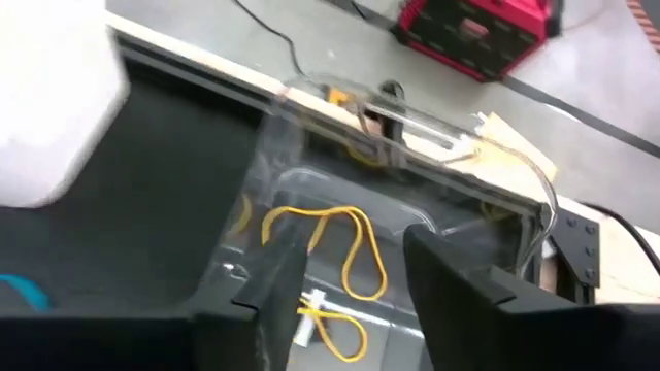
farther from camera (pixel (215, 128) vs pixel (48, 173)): pixel (215, 128)
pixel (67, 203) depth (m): 0.225
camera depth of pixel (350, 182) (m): 0.275
